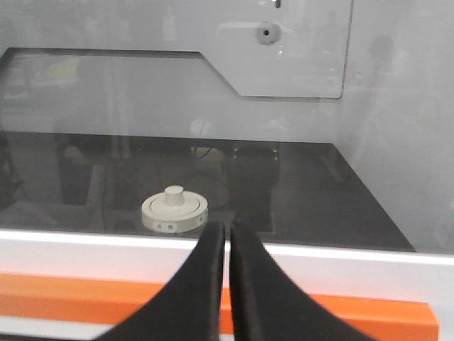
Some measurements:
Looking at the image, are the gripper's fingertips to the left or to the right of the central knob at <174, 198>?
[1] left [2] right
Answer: [2] right
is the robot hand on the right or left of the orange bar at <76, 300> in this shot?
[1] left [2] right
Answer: [2] right
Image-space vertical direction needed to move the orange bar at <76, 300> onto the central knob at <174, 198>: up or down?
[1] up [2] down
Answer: [1] up
